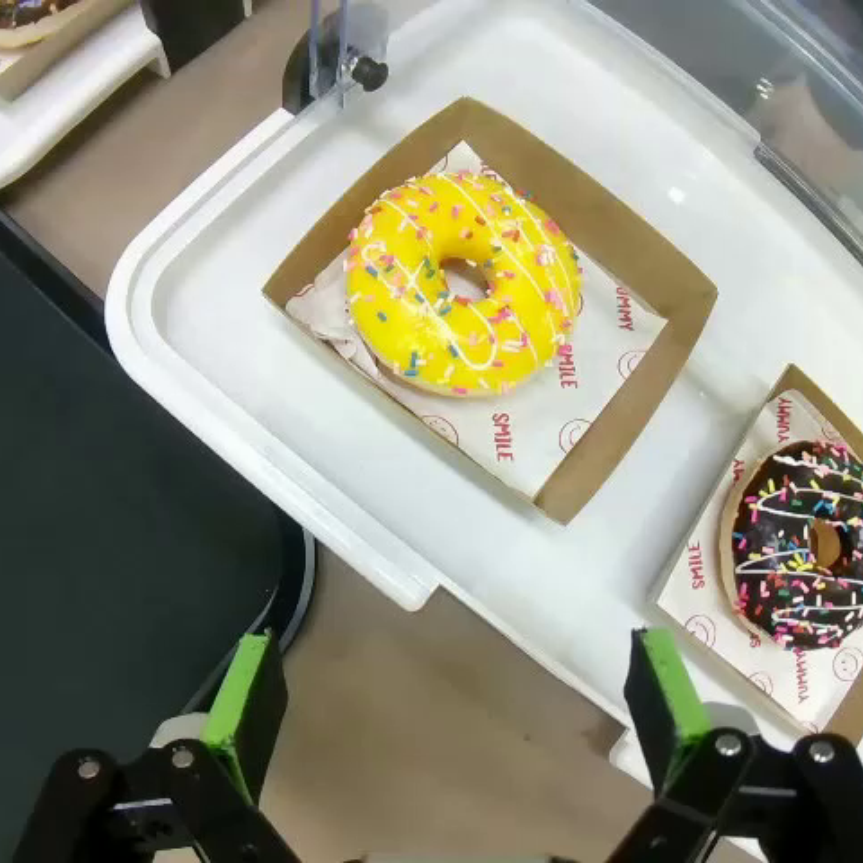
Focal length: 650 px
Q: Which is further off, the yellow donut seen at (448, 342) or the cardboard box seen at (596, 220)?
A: the cardboard box
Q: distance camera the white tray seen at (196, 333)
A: 24.5 centimeters, roughly.
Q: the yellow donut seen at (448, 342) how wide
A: About 8.8 centimeters across.
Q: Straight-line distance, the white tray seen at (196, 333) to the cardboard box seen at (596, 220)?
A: ~17.5 centimeters
